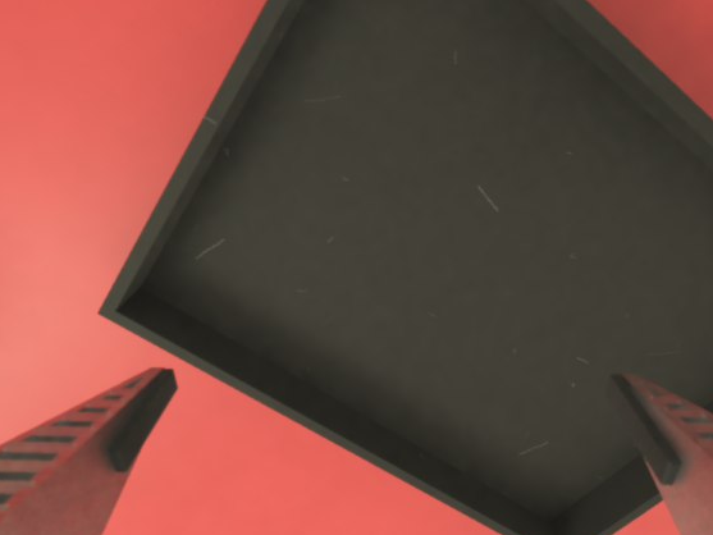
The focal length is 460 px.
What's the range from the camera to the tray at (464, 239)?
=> about 6.7 in
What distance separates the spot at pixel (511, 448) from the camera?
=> about 8.3 in
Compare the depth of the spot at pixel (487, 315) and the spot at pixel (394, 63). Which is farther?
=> the spot at pixel (487, 315)
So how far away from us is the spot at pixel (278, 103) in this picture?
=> about 6.0 in
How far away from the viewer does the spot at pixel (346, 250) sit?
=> about 6.8 in
